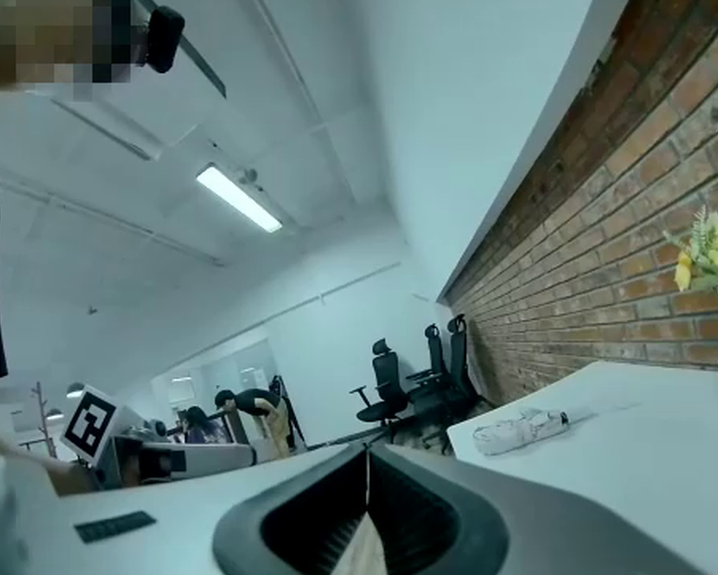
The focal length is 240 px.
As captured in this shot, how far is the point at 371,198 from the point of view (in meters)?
3.438

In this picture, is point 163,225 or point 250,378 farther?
point 250,378

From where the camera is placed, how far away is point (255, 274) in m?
3.553

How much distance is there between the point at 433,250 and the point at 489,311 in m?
0.733

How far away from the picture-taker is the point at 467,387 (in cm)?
186.3

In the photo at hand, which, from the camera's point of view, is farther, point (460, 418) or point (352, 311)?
point (352, 311)

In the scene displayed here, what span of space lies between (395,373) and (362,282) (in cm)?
130.5

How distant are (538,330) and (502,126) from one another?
91.3cm

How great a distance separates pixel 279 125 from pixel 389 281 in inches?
86.09

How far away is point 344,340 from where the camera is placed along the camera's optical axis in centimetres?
317.9

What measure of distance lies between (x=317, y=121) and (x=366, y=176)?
1.003 metres

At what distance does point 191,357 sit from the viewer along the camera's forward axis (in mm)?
3441

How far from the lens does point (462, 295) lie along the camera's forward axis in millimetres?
2185

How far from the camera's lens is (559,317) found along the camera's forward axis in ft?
2.603

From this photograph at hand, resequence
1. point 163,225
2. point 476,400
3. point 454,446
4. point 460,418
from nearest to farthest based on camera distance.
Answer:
1. point 454,446
2. point 476,400
3. point 460,418
4. point 163,225

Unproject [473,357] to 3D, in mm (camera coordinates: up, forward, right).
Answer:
(-776, 2469, 1304)

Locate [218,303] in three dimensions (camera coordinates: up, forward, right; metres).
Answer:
(-0.207, 3.549, -2.228)

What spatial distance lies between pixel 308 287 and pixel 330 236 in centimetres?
80.5

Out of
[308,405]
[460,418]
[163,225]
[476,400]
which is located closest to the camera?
[476,400]

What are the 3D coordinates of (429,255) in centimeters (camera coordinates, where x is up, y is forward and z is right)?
(32.1, 230.6, 68.3)

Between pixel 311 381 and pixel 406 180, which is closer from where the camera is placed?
pixel 406 180

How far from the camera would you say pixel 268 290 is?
11.383ft

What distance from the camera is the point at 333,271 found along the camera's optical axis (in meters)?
3.377
